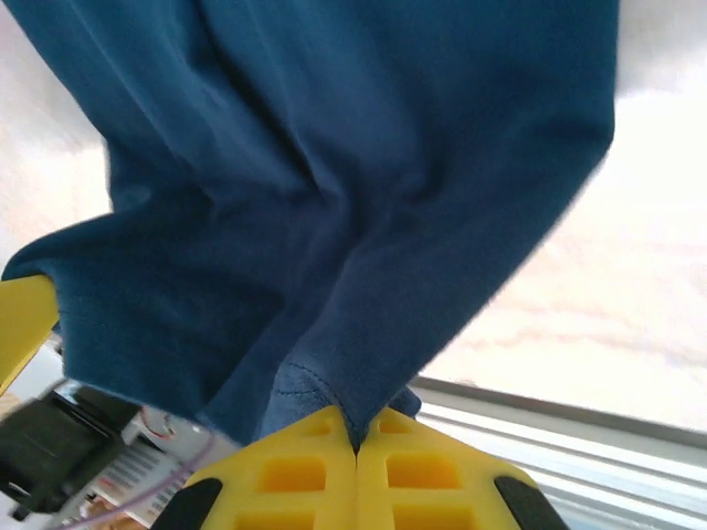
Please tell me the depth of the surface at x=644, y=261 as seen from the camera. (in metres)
Approximately 0.132 metres.
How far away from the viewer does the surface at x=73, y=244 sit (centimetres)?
Approximately 16.7 centimetres.
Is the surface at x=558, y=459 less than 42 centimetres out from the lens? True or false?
True.
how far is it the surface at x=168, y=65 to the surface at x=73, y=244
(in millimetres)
Approximately 78 millimetres.
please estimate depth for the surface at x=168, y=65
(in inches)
Approximately 6.4 inches.
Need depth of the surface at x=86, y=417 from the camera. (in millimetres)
Approximately 393 millimetres.
